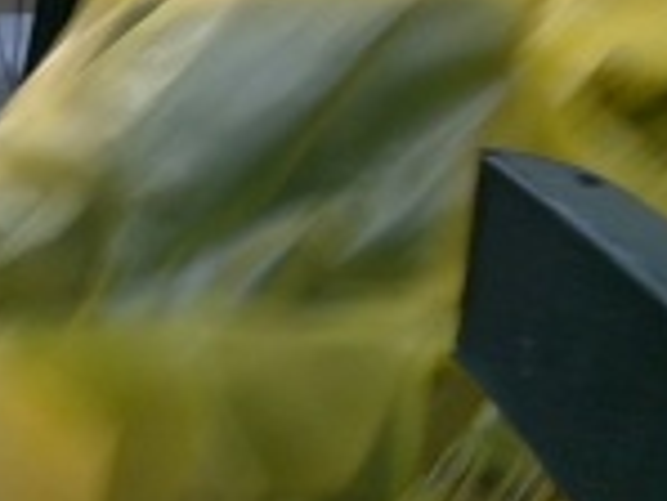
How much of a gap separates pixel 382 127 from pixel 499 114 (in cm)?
1.7

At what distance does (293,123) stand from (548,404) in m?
0.062

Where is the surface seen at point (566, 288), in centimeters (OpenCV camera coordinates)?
(1.9, 0.3, 9.3)

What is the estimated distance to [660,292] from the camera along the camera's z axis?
0.081m

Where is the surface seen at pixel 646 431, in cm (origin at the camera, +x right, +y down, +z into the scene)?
(2.3, 1.4, 8.5)

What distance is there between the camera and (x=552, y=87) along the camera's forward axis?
152mm

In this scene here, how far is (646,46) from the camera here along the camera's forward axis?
0.499 feet

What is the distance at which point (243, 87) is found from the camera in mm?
144

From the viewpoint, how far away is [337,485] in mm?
157

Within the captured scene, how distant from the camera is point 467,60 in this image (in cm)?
14.8

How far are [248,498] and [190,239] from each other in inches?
1.62

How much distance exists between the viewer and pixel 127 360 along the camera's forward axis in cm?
14.6

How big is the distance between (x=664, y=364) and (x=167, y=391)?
0.082 metres

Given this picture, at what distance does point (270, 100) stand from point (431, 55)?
0.079 feet

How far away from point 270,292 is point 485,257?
0.170 feet

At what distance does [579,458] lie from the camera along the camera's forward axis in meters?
0.094

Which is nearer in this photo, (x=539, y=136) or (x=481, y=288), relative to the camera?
(x=481, y=288)

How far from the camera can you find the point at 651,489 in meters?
0.085

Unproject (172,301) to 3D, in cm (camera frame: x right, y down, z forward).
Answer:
(-2.5, 0.8, 14.8)
